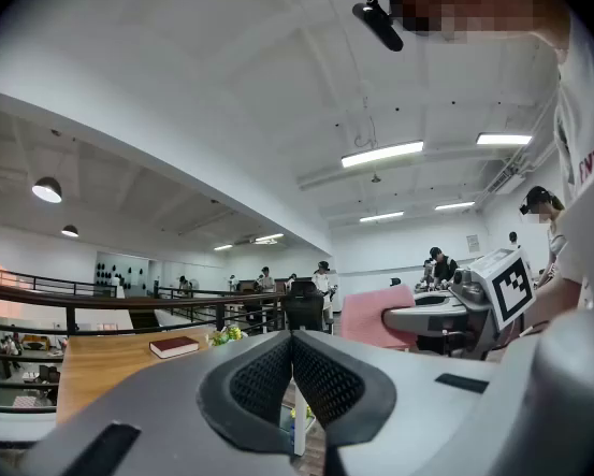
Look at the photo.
point x=201, y=127 depth estimate	1.48 m
distant one of point x=375, y=243, point x=343, y=179	Point x=375, y=243
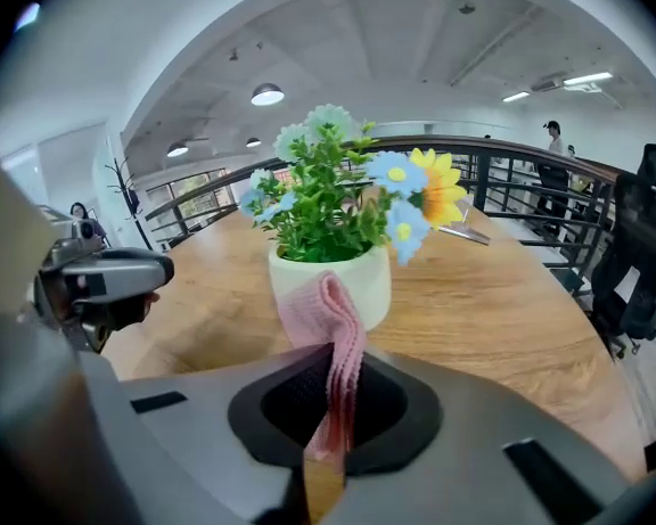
point x=234, y=273 depth estimate	0.31 m
distant one of point x=242, y=175, point x=447, y=322	Point x=242, y=175
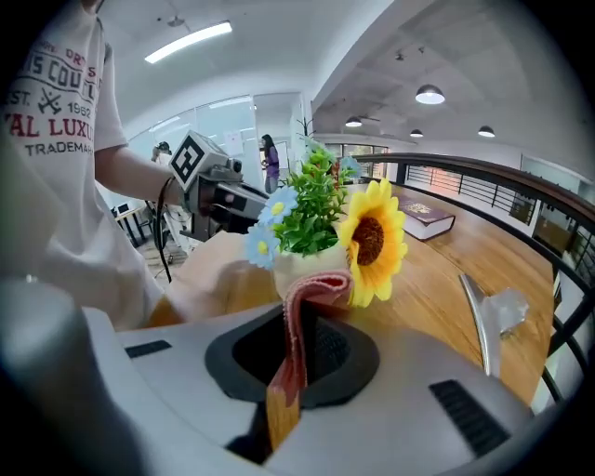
point x=206, y=147 depth estimate	0.15 m
distant one of point x=427, y=253, point x=331, y=148	Point x=331, y=148
